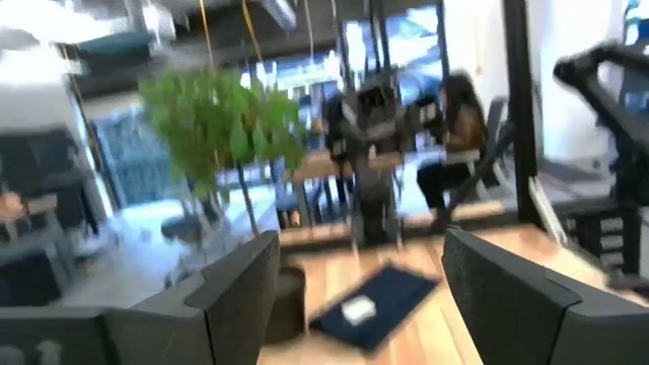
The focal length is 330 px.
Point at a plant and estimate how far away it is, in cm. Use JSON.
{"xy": [218, 122], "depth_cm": 40.7}
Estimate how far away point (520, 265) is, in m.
0.076
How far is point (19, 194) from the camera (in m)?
3.215
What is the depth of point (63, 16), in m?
3.786
